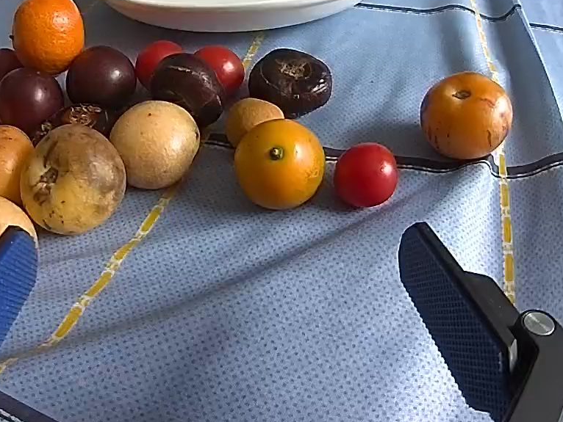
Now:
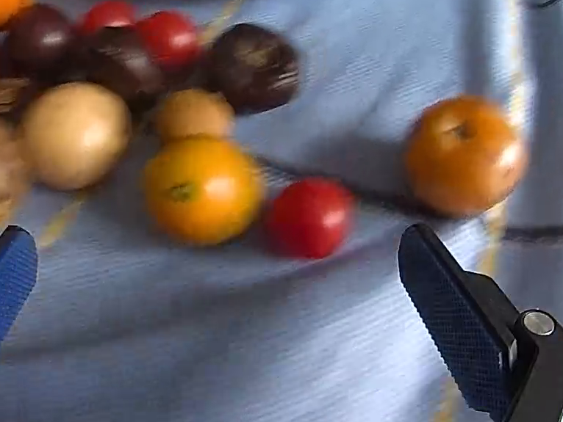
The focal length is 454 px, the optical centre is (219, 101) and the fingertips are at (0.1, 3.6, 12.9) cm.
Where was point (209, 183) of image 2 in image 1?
[296, 146]
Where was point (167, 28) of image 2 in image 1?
[217, 57]
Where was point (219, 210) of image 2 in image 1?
[303, 170]
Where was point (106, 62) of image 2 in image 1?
[175, 84]
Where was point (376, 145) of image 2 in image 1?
[398, 126]
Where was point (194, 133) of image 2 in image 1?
[266, 121]
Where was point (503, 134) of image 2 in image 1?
[495, 90]
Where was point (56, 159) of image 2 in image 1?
[148, 161]
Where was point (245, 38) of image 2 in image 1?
[282, 59]
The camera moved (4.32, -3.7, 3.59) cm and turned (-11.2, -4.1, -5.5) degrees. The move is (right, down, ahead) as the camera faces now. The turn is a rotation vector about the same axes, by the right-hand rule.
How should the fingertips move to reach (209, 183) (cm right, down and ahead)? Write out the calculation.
Same point in image 1: (296, 146)
Lens distortion: small
Without the rotation = (296, 146) rotated by (11.2, 4.1, 5.5) degrees = (329, 66)
Shift in x = 329 - 209 = 120 px
Pixels from centre = 329 - 219 = 110 px
Depth = (focal length * move right - pixels from centre * move ahead) / shift = (454 * 4.32 - 110 * 3.59) / 120 = (1961.28 - 394.9) / 120 = 1566.38 / 120 = 13.1 cm
Right of the camera = (x - centre x) * depth / focal length = (209 - 219) * 13.1 / 454 = -0.3 cm
Down from the camera = (y - centre y) * depth / focal length = (183 - 101) * 13.1 / 454 = 2.4 cm
Offset = (right, down, depth) - fingertips = (-0.3, 2.4, 13.1) - (0.1, 3.6, 12.9) = (-0.4, -1.2, 0.2) cm
Between the fingers? maybe
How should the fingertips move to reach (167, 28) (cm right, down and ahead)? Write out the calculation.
Same point in image 1: (217, 57)
Lens distortion: small
Without the rotation = (217, 57) rotated by (11.2, 4.1, 5.5) degrees = (259, -34)
Shift in x = 259 - 167 = 92 px
Pixels from centre = 259 - 219 = 40 px
Depth = (focal length * move right - pixels from centre * move ahead) / shift = (454 * 4.32 - 40 * 3.59) / 92 = (1961.28 - 143.6) / 92 = 1817.68 / 92 = 19.8 cm
Right of the camera = (x - centre x) * depth / focal length = (167 - 219) * 19.8 / 454 = -2.3 cm
Down from the camera = (y - centre y) * depth / focal length = (28 - 101) * 19.8 / 454 = -3.2 cm
Offset = (right, down, depth) - fingertips = (-2.3, -3.2, 19.8) - (0.1, 3.6, 12.9) = (-2.4, -6.8, 6.9) cm
Between the fingers? no
